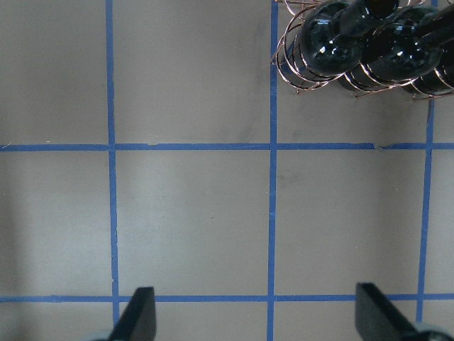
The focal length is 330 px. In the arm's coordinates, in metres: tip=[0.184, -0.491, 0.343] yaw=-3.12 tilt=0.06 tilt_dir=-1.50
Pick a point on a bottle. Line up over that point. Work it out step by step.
Bottle: pixel (327, 47)
Going straight down, the gripper lands at: (238, 201)
Gap right in the image ≈ 0.086 m
Gap up in the image ≈ 0.170 m
Image right, in the arm's axes = (cos(yaw), sin(yaw)) = (cos(-3.12), sin(-3.12)) = (-1.000, -0.022)
Image up, in the arm's axes = (-sin(yaw), cos(yaw)) = (0.022, -1.000)
Move = gap right × image right + gap up × image up = 0.086 × (-1.000, -0.022) + 0.170 × (0.022, -1.000) = (-0.082, -0.172) m
New position = tip + move = (0.184, -0.491) + (-0.082, -0.172) = (0.102, -0.663) m
Distance to move = √((-0.082)² + (-0.172)²) = 0.191 m
Lined up to begin with (within 0.02 m)? 0.191 ≥ 0.02, so no
